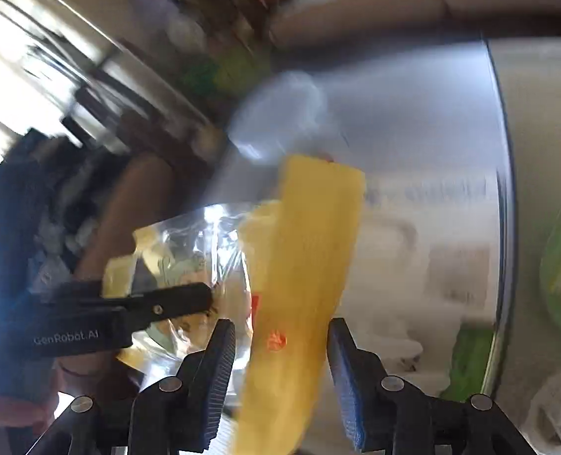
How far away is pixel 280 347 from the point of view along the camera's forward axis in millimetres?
120

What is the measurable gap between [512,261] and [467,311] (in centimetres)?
5.9

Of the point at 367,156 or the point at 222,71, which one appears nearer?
the point at 367,156

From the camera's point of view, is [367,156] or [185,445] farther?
[367,156]

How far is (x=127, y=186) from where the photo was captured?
83.4 cm

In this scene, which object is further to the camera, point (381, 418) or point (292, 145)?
point (292, 145)

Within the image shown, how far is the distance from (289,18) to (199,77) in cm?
73.8

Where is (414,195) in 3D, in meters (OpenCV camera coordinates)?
(0.123, -0.031, 0.262)

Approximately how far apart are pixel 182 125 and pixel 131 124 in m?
0.50

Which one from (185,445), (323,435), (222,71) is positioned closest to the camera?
(185,445)

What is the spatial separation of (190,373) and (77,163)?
3.469 ft

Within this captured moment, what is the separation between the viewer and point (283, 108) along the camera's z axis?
29.6 centimetres

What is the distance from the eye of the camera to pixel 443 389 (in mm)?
178

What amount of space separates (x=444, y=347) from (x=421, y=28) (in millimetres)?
851

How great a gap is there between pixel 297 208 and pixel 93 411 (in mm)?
101

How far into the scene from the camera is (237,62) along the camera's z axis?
1.17 m

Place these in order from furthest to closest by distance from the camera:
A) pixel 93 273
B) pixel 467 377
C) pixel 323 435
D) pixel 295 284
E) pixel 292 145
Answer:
pixel 93 273 → pixel 292 145 → pixel 323 435 → pixel 467 377 → pixel 295 284

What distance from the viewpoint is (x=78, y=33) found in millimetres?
975

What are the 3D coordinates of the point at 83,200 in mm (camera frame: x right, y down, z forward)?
(-631, -95, 831)

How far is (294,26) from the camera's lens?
845 millimetres

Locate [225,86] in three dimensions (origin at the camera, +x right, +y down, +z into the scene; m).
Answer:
(-0.254, -0.663, 1.306)

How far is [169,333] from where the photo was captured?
0.568 ft

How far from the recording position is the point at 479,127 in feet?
0.84
